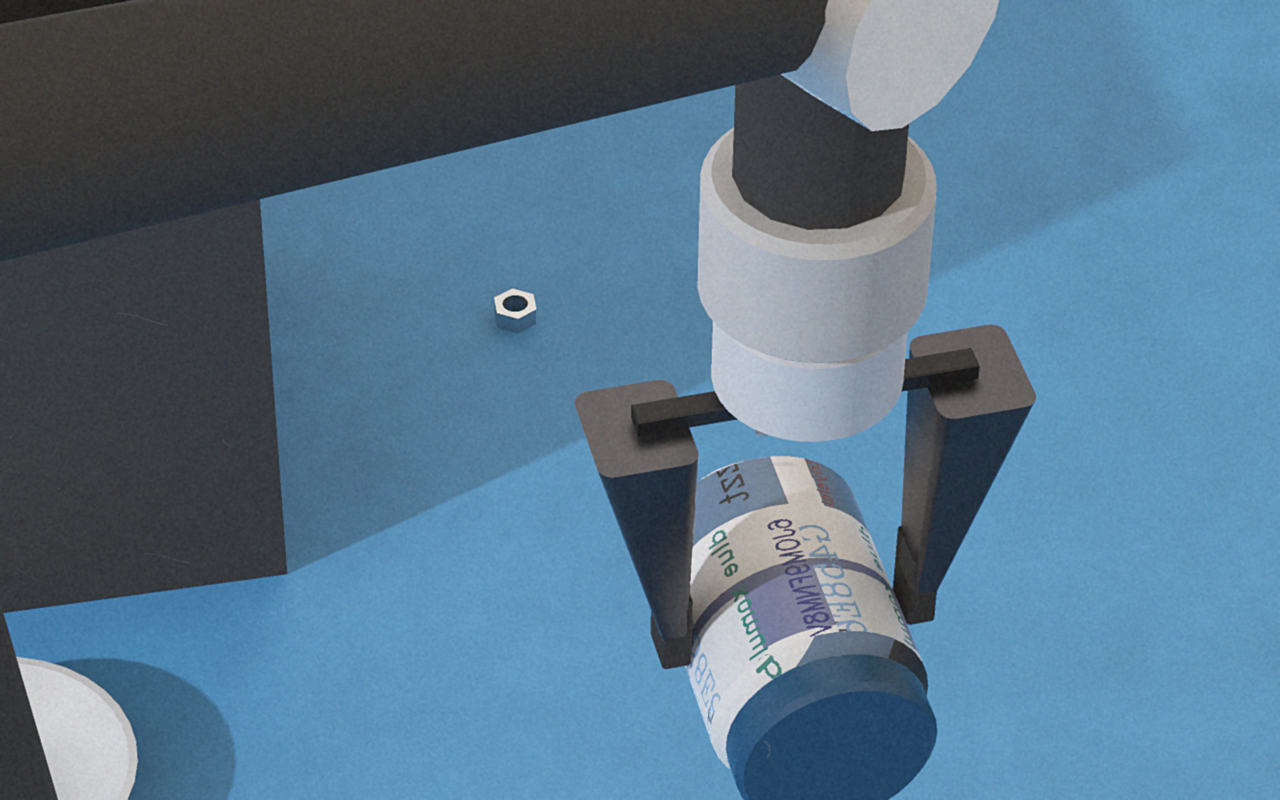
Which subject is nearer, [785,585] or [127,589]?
[785,585]

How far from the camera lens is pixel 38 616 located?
133.5cm

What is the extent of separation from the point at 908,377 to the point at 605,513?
362 mm

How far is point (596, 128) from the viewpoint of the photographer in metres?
1.555

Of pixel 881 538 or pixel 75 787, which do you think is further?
pixel 881 538

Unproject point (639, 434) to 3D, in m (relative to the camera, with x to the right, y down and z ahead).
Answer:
(0.000, 0.010, 1.022)

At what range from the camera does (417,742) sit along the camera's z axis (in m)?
1.293

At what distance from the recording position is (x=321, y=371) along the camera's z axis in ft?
4.716

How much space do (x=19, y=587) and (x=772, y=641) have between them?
38.0 cm

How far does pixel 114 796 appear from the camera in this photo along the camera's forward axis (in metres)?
1.251

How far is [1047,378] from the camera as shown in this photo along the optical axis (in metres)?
1.442

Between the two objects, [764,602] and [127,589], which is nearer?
[764,602]

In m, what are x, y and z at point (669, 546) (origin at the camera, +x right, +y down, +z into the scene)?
(0.009, 0.043, 1.044)

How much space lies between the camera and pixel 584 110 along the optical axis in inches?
33.12

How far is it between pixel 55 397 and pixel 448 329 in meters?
0.230

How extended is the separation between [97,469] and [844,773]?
0.352m

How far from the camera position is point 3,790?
805 mm
